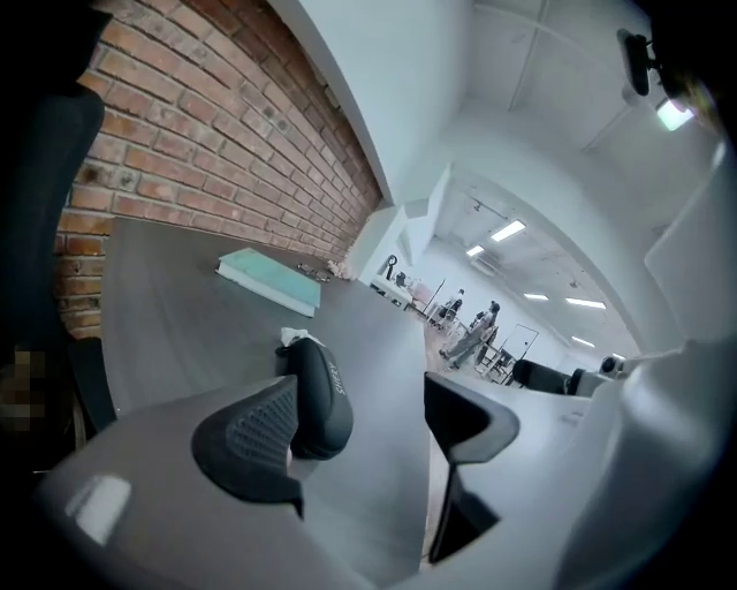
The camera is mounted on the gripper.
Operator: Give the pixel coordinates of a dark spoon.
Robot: I don't see a dark spoon.
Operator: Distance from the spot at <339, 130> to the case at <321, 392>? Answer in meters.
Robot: The distance is about 0.96 metres.
